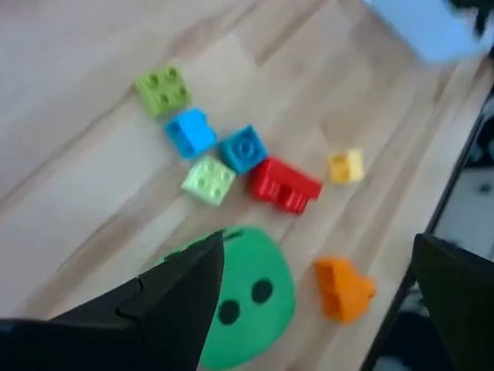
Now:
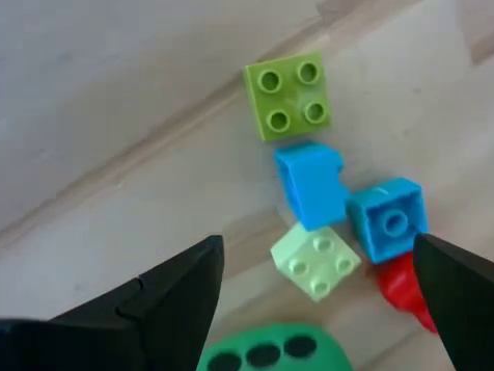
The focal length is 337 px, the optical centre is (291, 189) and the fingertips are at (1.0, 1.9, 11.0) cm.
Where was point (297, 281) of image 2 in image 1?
[202, 192]
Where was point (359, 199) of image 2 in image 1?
[223, 139]
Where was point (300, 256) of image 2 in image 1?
[199, 174]
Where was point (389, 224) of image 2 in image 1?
[243, 149]
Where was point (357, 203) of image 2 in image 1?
[222, 140]
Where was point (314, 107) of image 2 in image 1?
[181, 88]
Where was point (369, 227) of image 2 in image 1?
[233, 152]
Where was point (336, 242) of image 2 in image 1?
[217, 164]
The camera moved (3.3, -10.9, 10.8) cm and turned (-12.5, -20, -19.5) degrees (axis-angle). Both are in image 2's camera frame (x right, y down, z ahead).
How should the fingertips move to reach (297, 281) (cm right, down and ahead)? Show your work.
Same point in image 1: (202, 192)
Lens distortion: small
Corrected for the turn = (202, 192) rotated by (12.5, 20, 19.5) degrees = (336, 109)
Disparity in y = 109 − 281 = -172 px
Pixels from centre = 109 − 189 = -80 px
Depth = (focal length × move down − pixels from centre × move ahead) ÷ disparity = (337 × (-10.9) − (-80) × 10.8) ÷ (-172) = (-3673.3 − (-864)) ÷ (-172) = -2809.3 ÷ (-172) = 16.3 cm
Right of the camera = (x − centre x) × depth ÷ focal length = (297 − 291) × 16.3 ÷ 337 = 0.3 cm
Down from the camera = (y − centre y) × depth ÷ focal length = (281 − 189) × 16.3 ÷ 337 = 4.4 cm
From the fingertips = (right, down, depth) − fingertips = (0.3, 4.4, 16.3) − (1.0, 1.9, 11.0) = (-0.7, 2.5, 5.3) cm
Between the fingers? no
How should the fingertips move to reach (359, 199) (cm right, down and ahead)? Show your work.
Same point in image 1: (223, 139)
Lens distortion: small
Corrected for the turn = (223, 139) rotated by (12.5, 20, 19.5) degrees = (375, 60)
Disparity in y = 60 − 199 = -139 px
Pixels from centre = 60 − 189 = -129 px
Depth = (focal length × move down − pixels from centre × move ahead) ÷ disparity = (337 × (-10.9) − (-129) × 10.8) ÷ (-139) = (-3673.3 − (-1393.2)) ÷ (-139) = -2280.1 ÷ (-139) = 16.4 cm
Right of the camera = (x − centre x) × depth ÷ focal length = (359 − 291) × 16.4 ÷ 337 = 3.3 cm
Down from the camera = (y − centre y) × depth ÷ focal length = (199 − 189) × 16.4 ÷ 337 = 0.5 cm
From the fingertips = (right, down, depth) − fingertips = (3.3, 0.5, 16.4) − (1.0, 1.9, 11.0) = (2.3, -1.4, 5.4) cm
Between the fingers? no
